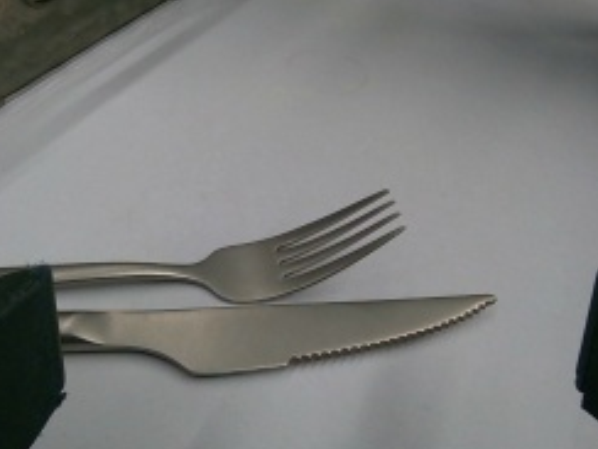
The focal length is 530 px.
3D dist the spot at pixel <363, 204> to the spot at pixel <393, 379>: 6.9 centimeters
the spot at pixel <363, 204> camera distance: 19.8 centimeters
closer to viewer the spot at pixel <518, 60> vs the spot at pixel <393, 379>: The spot at pixel <393, 379>
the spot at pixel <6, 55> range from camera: 20.2 centimeters
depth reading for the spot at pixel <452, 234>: 19.8 centimeters
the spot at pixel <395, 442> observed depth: 14.0 centimeters
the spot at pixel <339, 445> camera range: 13.7 centimeters
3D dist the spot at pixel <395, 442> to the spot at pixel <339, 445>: 1.5 centimeters
